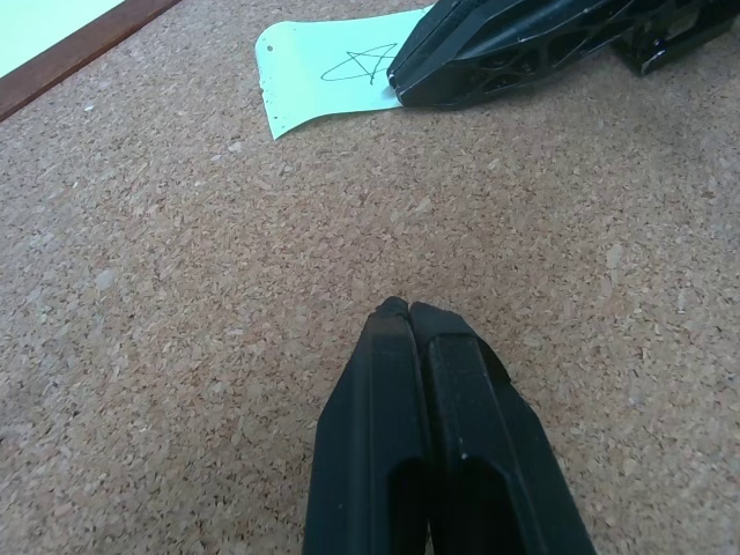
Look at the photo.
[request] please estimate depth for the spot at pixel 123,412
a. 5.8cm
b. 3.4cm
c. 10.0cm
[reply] c
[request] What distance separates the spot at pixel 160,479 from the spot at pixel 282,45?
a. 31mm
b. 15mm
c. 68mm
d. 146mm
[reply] d
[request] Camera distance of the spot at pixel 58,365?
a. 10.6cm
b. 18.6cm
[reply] a
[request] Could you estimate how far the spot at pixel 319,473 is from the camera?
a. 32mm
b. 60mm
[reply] b
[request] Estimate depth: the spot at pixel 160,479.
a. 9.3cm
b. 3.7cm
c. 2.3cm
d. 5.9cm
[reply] a
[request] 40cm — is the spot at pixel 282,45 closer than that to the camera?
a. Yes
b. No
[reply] a
